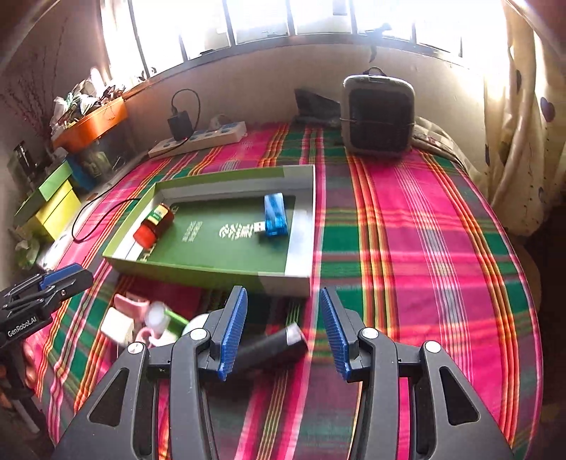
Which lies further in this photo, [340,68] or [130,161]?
[130,161]

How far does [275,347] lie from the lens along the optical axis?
0.415ft

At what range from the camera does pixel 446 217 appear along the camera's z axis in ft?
0.682

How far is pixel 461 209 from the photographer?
0.698ft

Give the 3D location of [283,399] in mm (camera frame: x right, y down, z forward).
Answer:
(1, 113, 122)

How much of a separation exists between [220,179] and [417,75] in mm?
482

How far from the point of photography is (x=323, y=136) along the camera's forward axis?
0.387 metres

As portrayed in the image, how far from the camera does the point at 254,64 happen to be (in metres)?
0.378

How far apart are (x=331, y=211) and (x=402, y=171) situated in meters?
0.151

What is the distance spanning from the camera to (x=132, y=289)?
0.202m

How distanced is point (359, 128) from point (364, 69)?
21.9cm

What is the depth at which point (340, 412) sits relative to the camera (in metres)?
0.109

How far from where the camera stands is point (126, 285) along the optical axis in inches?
8.19

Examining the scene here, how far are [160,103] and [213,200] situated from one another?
44.7cm

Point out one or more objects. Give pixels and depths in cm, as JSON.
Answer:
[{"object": "grey heater", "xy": [377, 114], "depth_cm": 25.7}, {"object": "blue USB stick", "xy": [274, 215], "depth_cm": 22.1}, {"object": "red-capped bottle", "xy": [154, 226], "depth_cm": 22.9}, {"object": "black charger", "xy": [180, 125], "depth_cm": 42.0}]

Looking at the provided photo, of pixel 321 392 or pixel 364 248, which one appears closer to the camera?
pixel 321 392

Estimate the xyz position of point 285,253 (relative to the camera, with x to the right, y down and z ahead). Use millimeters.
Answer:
(3, 15, 208)

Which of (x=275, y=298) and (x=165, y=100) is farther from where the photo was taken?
(x=165, y=100)
